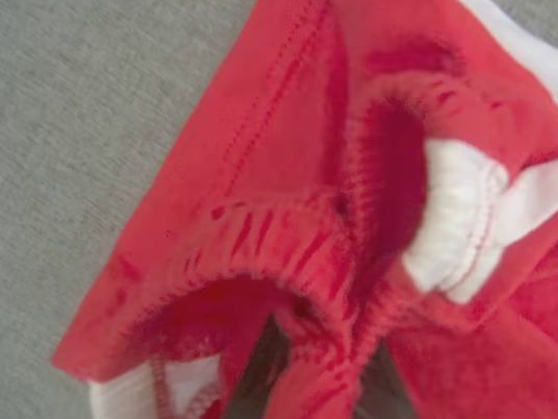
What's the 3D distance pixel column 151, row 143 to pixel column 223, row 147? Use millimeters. Roughly 23 millimeters in a straight line.
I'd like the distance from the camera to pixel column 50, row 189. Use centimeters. That's 16.8 centimeters.
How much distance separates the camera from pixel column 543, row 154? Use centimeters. About 13.0 centimeters.
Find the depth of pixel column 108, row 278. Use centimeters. The camera is 16.0 centimeters from pixel column 108, row 278.
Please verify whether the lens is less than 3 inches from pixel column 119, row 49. No.
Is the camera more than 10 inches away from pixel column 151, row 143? No.
